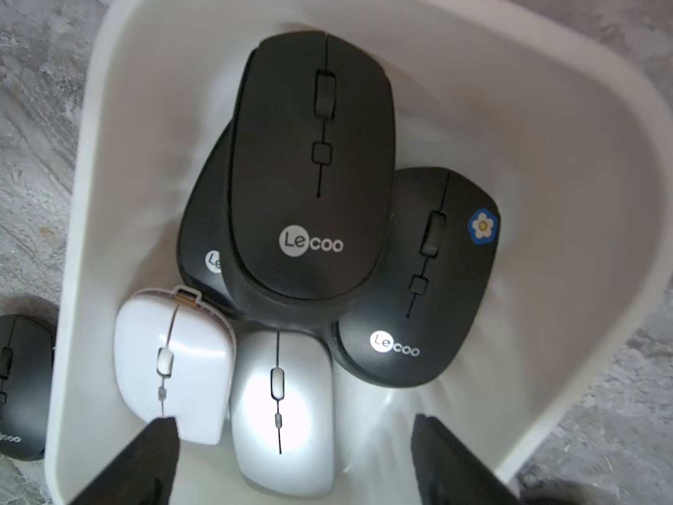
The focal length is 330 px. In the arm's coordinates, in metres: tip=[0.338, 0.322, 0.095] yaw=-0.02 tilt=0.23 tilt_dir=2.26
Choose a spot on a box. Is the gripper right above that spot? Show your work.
Box: at (67, 315)
Going straight down, the gripper lands at: (319, 328)
Gap right in the picture ≈ -0.084 m
Gap up in the picture ≈ 0.021 m
Picture right, in the arm's axes = (cos(yaw), sin(yaw)) = (cos(-0.02), sin(-0.02)) = (1.000, -0.020)
Picture up, in the arm's axes = (-sin(yaw), cos(yaw)) = (0.020, 1.000)
Move = gap right * picture right + gap up * picture up = -0.084 * (1.000, -0.020) + 0.021 * (0.020, 1.000) = (-0.084, 0.023) m
New position = tip + move = (0.338, 0.322) + (-0.084, 0.023) = (0.254, 0.345) m
Length of the move = sqrt((-0.084)^2 + 0.023^2) = 0.087 m
Lined up (within 0.02 m)? 0.087 >= 0.02, so no
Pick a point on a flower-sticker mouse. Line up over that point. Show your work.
Flower-sticker mouse: at (419, 285)
Going straight down, the gripper lands at: (319, 328)
Gap right in the picture ≈ 0.040 m
Gap up in the picture ≈ 0.026 m
Picture right, in the arm's axes = (cos(yaw), sin(yaw)) = (cos(-0.02), sin(-0.02)) = (1.000, -0.020)
Picture up, in the arm's axes = (-sin(yaw), cos(yaw)) = (0.020, 1.000)
Move = gap right * picture right + gap up * picture up = 0.040 * (1.000, -0.020) + 0.026 * (0.020, 1.000) = (0.041, 0.025) m
New position = tip + move = (0.338, 0.322) + (0.041, 0.025) = (0.379, 0.347) m
Length of the move = sqrt(0.041^2 + 0.025^2) = 0.048 m
Lined up before moving (within 0.02 m)? 0.048 >= 0.02, so no
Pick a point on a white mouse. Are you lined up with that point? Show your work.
White mouse: at (173, 360)
Going straight down, the gripper lands at: (319, 328)
Gap right in the picture ≈ -0.060 m
Gap up in the picture ≈ -0.006 m
Picture right, in the arm's axes = (cos(yaw), sin(yaw)) = (cos(-0.02), sin(-0.02)) = (1.000, -0.020)
Picture up, in the arm's axes = (-sin(yaw), cos(yaw)) = (0.020, 1.000)
Move = gap right * picture right + gap up * picture up = -0.060 * (1.000, -0.020) + (-0.006) * (0.020, 1.000) = (-0.060, -0.005) m
New position = tip + move = (0.338, 0.322) + (-0.060, -0.005) = (0.278, 0.317) m
Length of the move = sqrt((-0.060)^2 + (-0.005)^2) = 0.060 m
Lined up (within 0.02 m)? 0.060 >= 0.02, so no
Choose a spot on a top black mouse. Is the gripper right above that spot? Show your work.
Top black mouse: at (314, 173)
Going straight down, the gripper lands at: (319, 328)
Gap right in the picture ≈ 0.000 m
Gap up in the picture ≈ 0.067 m
Picture right, in the arm's axes = (cos(yaw), sin(yaw)) = (cos(-0.02), sin(-0.02)) = (1.000, -0.020)
Picture up, in the arm's axes = (-sin(yaw), cos(yaw)) = (0.020, 1.000)
Move = gap right * picture right + gap up * picture up = 0.000 * (1.000, -0.020) + 0.067 * (0.020, 1.000) = (0.001, 0.067) m
New position = tip + move = (0.338, 0.322) + (0.001, 0.067) = (0.339, 0.389) m
Length of the move = sqrt(0.001^2 + 0.067^2) = 0.067 m
Lined up (within 0.02 m)? 0.067 >= 0.02, so no
